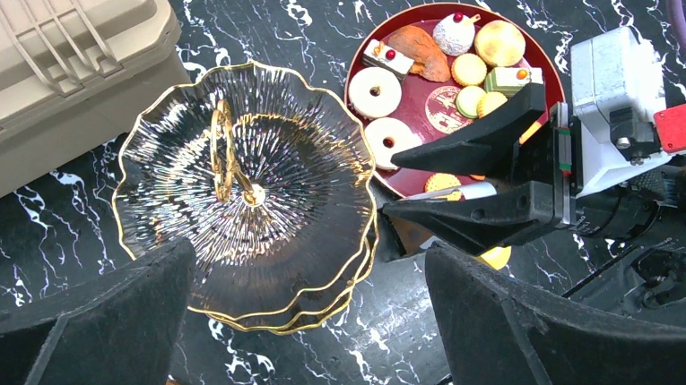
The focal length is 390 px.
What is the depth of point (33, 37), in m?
0.307
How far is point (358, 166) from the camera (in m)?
0.262
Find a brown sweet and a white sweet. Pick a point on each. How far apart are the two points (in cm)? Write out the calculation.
Brown sweet: at (410, 41), depth ≈ 52.9 cm
White sweet: at (452, 33), depth ≈ 52.9 cm
Offset across the image ≈ 5.9 cm
Depth offset = 52.9 - 52.9 = 0.0 cm
Distance = √(offset across the image² + depth offset²) = √(5.9² + 0.0²) = 5.9 cm
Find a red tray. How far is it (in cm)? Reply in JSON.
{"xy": [423, 95], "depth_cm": 54.1}
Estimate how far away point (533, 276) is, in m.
0.508
